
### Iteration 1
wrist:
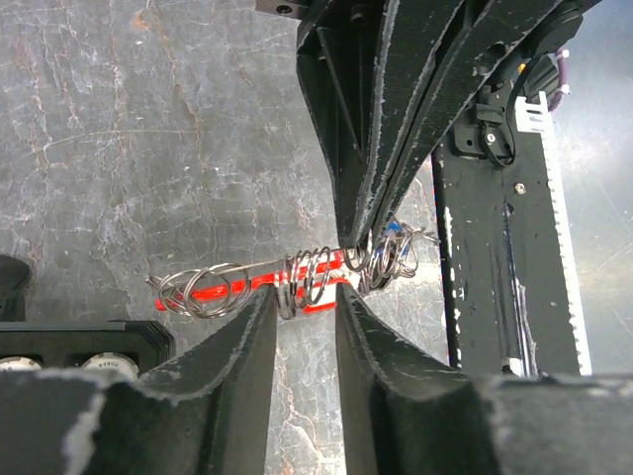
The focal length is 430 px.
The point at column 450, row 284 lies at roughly 371 mm from the camera.
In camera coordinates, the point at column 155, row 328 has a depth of 257 mm.

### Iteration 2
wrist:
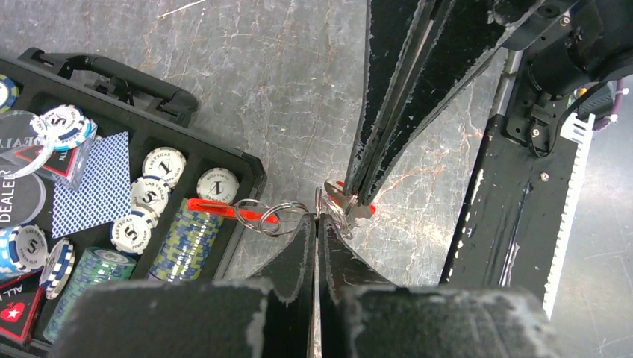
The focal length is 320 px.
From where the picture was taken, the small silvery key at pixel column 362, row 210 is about 126 mm away.
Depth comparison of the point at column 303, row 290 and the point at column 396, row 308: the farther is the point at column 303, row 290.
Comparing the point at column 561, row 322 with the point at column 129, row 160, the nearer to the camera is the point at column 129, row 160.

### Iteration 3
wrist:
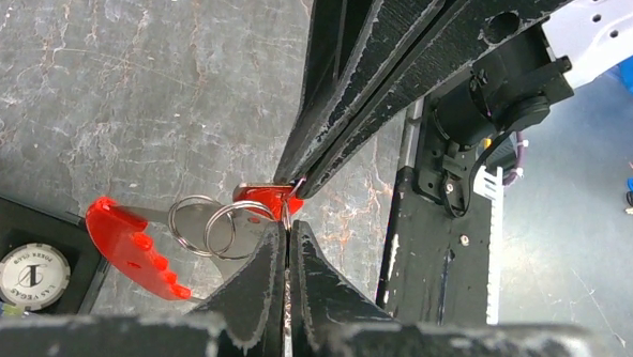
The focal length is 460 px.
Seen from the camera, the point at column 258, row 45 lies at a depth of 453 mm.
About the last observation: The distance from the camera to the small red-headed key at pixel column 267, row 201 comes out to 158 mm.
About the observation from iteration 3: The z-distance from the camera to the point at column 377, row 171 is 462 mm.

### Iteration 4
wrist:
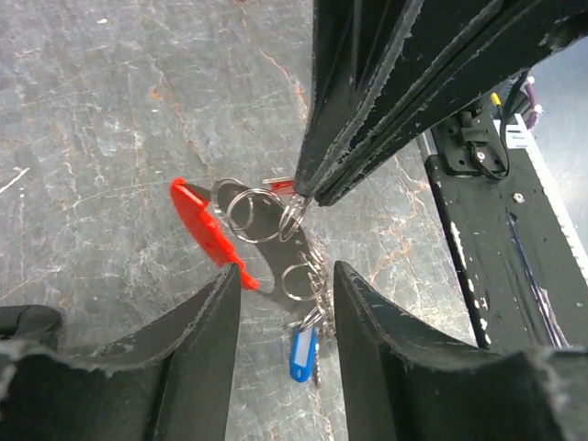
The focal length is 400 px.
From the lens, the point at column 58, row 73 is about 394 mm away.

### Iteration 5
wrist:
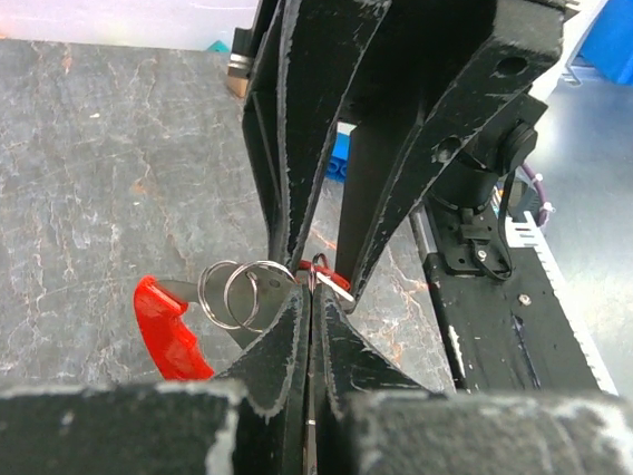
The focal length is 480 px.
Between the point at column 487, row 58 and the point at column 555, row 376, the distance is 346 mm.
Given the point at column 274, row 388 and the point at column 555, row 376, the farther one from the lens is the point at column 555, row 376.
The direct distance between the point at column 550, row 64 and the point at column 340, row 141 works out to 371 mm.
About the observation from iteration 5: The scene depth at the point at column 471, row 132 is 145 mm.

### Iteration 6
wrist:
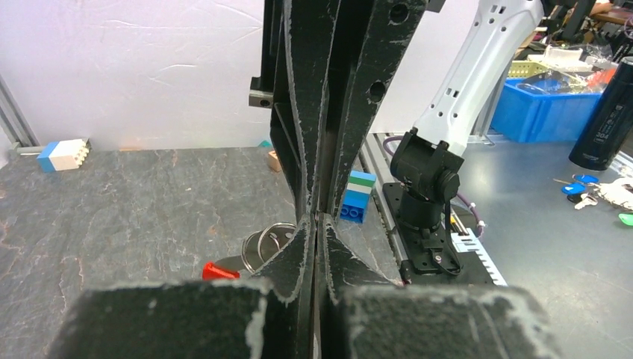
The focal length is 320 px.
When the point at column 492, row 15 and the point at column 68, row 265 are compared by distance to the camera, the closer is the point at column 492, row 15.
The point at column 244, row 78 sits 666 mm from the camera.
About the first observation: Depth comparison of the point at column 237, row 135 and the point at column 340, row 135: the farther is the point at column 237, row 135.
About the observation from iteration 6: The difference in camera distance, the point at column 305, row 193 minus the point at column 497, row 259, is -307 mm.
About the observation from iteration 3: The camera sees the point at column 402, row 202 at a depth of 460 mm.
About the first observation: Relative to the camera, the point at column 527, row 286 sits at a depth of 382 mm.
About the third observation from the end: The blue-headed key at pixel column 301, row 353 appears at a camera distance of 293 mm.
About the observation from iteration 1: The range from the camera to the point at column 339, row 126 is 165 mm.
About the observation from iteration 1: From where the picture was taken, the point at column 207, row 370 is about 78 mm away.
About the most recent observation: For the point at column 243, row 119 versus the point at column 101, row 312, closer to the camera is the point at column 101, row 312.
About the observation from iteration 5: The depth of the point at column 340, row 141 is 485 mm.
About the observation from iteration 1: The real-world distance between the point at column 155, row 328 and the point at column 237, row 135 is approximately 179 mm.
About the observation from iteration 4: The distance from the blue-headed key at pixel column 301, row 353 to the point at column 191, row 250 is 121 mm.
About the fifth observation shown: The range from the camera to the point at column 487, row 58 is 119 mm.
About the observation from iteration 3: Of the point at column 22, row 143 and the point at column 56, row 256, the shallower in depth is the point at column 56, row 256.
